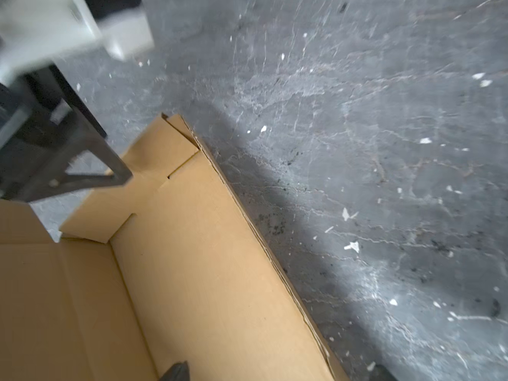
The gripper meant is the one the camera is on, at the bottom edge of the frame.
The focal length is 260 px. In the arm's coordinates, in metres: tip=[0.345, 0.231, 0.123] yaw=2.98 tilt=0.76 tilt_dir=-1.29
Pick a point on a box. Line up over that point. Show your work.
Box: at (60, 326)
Going straight down, the gripper lands at: (330, 327)
Offset right in the image ~ -0.201 m
Offset up in the image ~ 0.000 m
Image right, in the arm's axes = (cos(yaw), sin(yaw)) = (cos(2.98), sin(2.98)) = (-0.987, 0.161)
Image up, in the arm's axes = (-sin(yaw), cos(yaw)) = (-0.161, -0.987)
Move = offset right * image right + offset up * image up = -0.201 * (-0.987, 0.161) + 0.000 * (-0.161, -0.987) = (0.198, -0.032) m
New position = tip + move = (0.345, 0.231) + (0.198, -0.032) = (0.543, 0.199) m
Length of the move = sqrt(0.198**2 + (-0.032)**2) = 0.201 m
Already lined up (within 0.02 m)? 0.201 >= 0.02, so no
